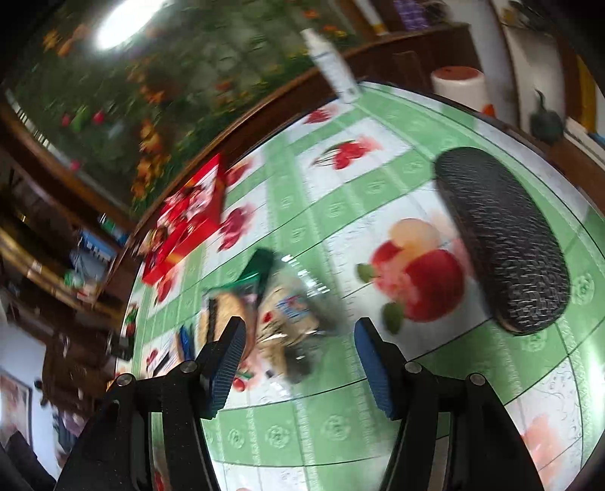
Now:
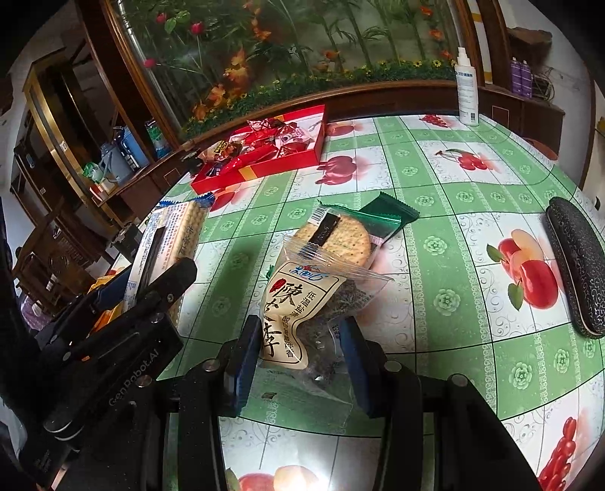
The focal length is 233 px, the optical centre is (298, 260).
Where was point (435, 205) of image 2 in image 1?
[305, 237]
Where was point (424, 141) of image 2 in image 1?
[303, 152]
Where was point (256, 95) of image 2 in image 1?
[177, 153]
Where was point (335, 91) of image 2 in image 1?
[242, 118]
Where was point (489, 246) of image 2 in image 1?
[358, 266]
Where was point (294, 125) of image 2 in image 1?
[199, 188]
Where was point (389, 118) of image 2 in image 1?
[277, 136]
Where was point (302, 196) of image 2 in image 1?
[209, 270]
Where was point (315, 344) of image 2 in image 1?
hidden
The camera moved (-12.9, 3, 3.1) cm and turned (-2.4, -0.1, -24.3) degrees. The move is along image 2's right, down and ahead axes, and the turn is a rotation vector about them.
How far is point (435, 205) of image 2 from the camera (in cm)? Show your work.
Same point in image 1: (305, 237)
Lens distortion: too large to triangulate
Estimated depth ≈ 21.6 cm
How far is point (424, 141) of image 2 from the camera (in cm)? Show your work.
Same point in image 1: (303, 152)
Lens distortion: too large to triangulate
Estimated depth ≈ 31.1 cm
